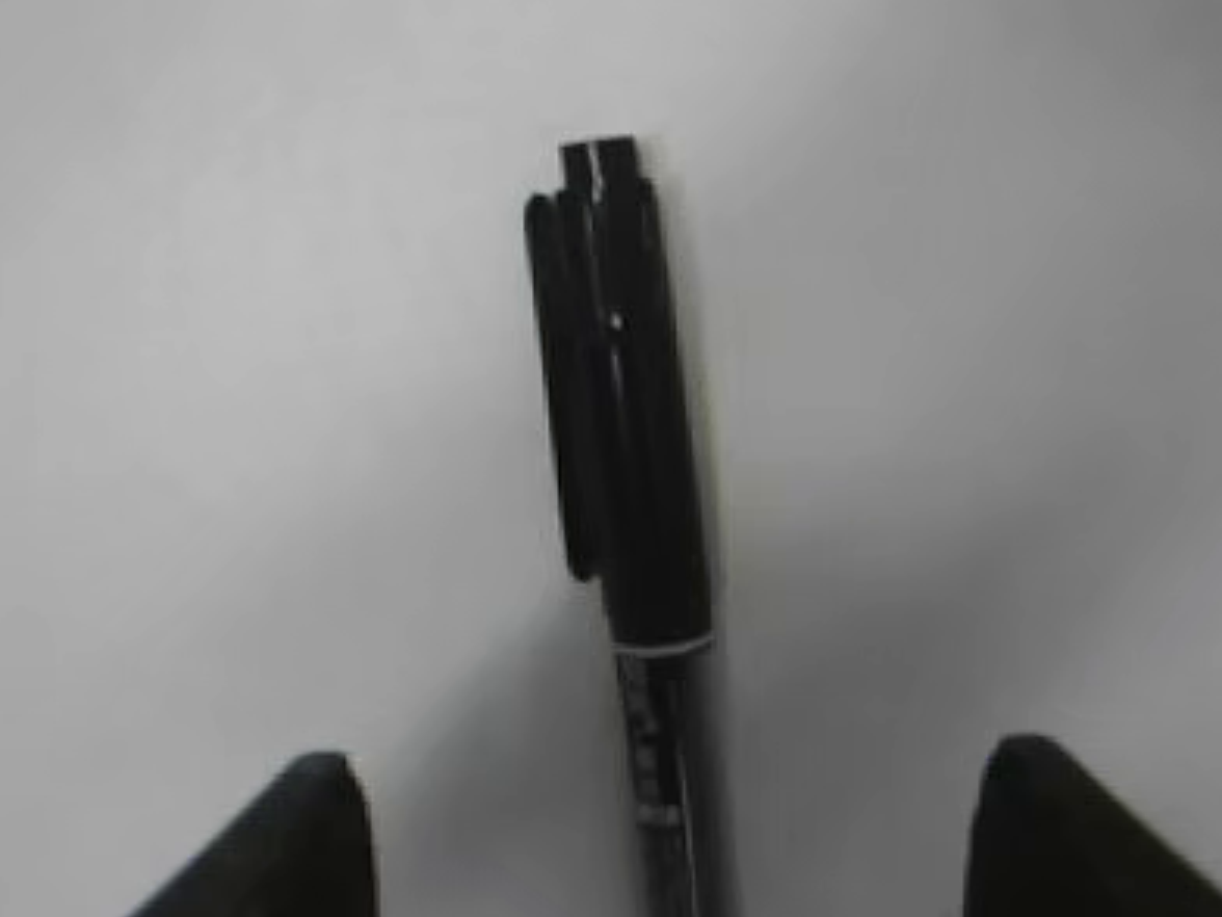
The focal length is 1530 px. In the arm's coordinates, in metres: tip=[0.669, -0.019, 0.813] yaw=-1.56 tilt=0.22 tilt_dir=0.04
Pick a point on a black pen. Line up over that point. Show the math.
Black pen: at (628, 472)
Spot straight below the gripper: (673, 731)
Offset right in the image ≈ -0.005 m
Offset up in the image ≈ 0.027 m
Image right, in the arm's axes = (cos(yaw), sin(yaw)) = (cos(-1.56), sin(-1.56)) = (0.011, -1.000)
Image up, in the arm's axes = (-sin(yaw), cos(yaw)) = (1.000, 0.011)
Move = offset right * image right + offset up * image up = -0.005 * (0.011, -1.000) + 0.027 * (1.000, 0.011) = (0.027, 0.005) m
Target = tip + move = (0.669, -0.019) + (0.027, 0.005) = (0.696, -0.014) m
Distance to move = sqrt(0.027^2 + 0.005^2) = 0.027 m
Lined up already (within 0.02 m)? 0.027 >= 0.02, so no
